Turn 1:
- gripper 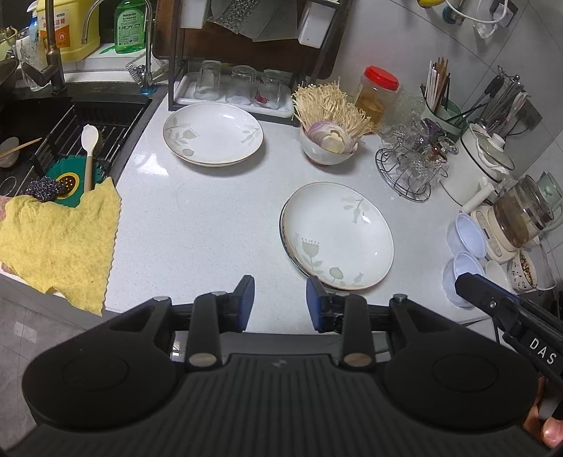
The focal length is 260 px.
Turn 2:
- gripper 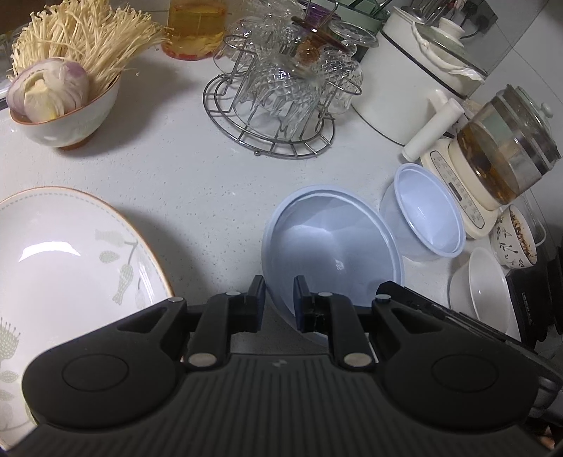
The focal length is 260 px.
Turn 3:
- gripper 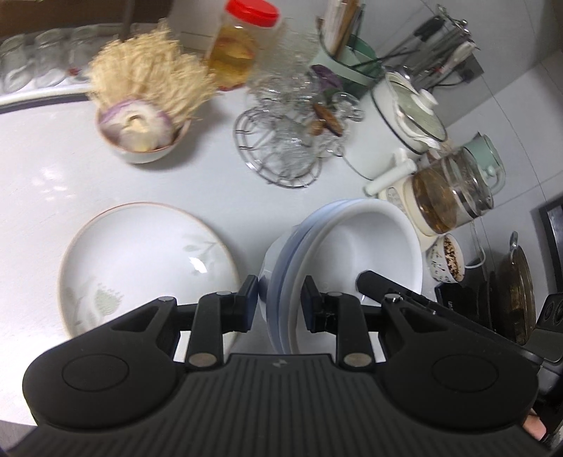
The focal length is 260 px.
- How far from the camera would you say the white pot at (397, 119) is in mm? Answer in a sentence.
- From where the picture was taken, the white pot at (397, 119) is about 409 mm away.
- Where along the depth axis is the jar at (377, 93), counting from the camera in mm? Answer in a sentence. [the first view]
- The jar at (377, 93) is at a depth of 565 mm.
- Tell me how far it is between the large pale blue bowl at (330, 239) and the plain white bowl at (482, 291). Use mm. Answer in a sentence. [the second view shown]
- The plain white bowl at (482, 291) lies at a distance from the large pale blue bowl at (330, 239) of about 259 mm.
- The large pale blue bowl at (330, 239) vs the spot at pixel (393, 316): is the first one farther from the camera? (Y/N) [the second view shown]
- Y
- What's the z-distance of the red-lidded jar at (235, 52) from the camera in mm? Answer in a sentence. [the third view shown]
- The picture puts the red-lidded jar at (235, 52) at a depth of 378 mm.
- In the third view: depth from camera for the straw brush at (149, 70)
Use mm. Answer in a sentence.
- As far as I can tell, the straw brush at (149, 70) is 245 mm from the camera.
